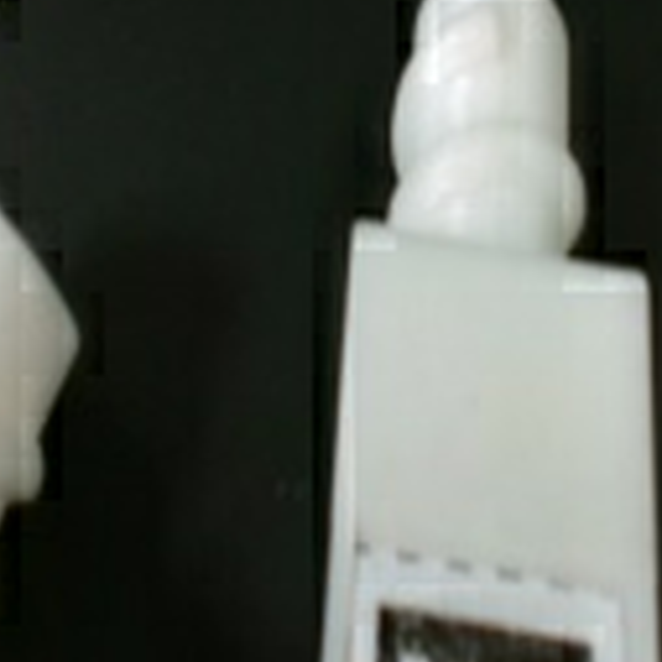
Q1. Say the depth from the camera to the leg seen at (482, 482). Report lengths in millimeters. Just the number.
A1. 77

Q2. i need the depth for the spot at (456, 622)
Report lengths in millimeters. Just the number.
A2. 74

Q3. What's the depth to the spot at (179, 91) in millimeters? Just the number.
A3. 124

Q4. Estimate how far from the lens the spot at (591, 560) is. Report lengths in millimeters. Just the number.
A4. 75

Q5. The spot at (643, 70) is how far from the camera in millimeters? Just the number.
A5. 123

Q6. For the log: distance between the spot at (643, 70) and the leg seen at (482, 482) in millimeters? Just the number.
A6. 65

